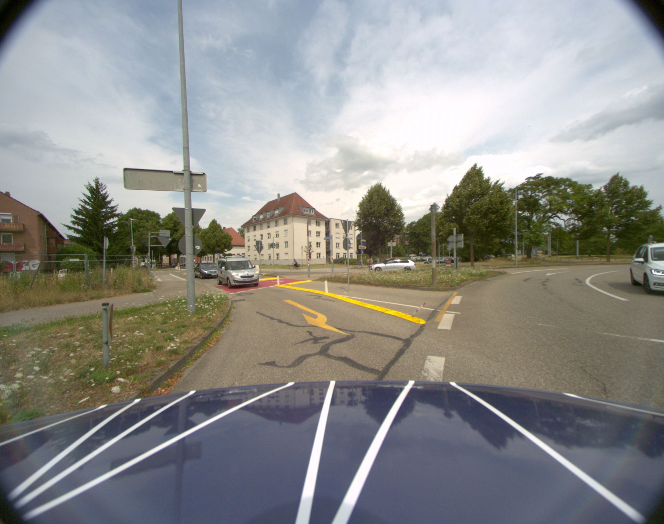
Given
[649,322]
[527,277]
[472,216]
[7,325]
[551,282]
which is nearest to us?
[649,322]

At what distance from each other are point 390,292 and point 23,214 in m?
52.9

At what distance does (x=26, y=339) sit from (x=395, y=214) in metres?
30.9

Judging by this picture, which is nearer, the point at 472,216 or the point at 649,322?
the point at 649,322

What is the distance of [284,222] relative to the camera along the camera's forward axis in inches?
2180

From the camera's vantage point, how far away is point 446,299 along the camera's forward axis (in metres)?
9.26

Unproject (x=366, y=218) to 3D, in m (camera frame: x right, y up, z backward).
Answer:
(4.73, 6.51, -32.63)

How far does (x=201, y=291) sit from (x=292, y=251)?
40.4 m

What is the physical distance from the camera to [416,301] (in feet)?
29.9

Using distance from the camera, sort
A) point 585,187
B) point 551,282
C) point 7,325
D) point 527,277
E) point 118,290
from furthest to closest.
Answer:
point 585,187
point 527,277
point 551,282
point 118,290
point 7,325

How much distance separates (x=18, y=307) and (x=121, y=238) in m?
53.9

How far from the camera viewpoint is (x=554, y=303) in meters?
7.80

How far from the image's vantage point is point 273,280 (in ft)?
62.1

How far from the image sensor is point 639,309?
6574 mm

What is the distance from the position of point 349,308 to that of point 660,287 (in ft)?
31.3

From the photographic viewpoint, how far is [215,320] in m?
6.21

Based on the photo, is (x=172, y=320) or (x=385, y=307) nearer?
(x=172, y=320)

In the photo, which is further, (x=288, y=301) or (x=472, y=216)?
(x=472, y=216)

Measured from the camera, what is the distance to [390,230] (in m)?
32.4

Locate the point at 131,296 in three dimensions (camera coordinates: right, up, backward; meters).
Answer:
(-9.93, -1.56, -11.45)

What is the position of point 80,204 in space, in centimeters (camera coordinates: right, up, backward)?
(-4924, 1171, -4539)

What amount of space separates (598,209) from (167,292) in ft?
151

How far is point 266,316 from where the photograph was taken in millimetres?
7167
